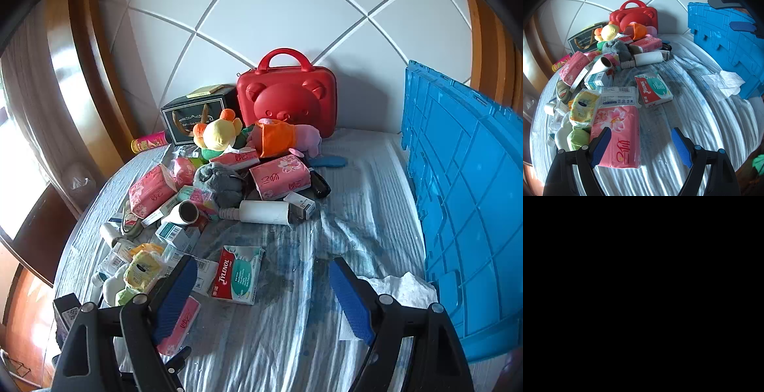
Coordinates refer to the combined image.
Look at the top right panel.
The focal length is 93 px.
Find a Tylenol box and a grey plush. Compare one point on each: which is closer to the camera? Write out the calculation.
Tylenol box: pixel (653, 90), depth: about 22.4 cm
Grey plush: pixel (616, 48), depth: about 25.6 cm
Compare the depths: 22.4 < 25.6
Closer to the camera: Tylenol box
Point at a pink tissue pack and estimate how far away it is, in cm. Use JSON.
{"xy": [619, 135], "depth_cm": 13.9}
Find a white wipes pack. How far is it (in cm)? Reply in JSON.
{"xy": [619, 94], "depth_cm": 21.0}
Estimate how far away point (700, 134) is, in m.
0.17
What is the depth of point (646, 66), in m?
0.31
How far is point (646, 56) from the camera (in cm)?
29.2
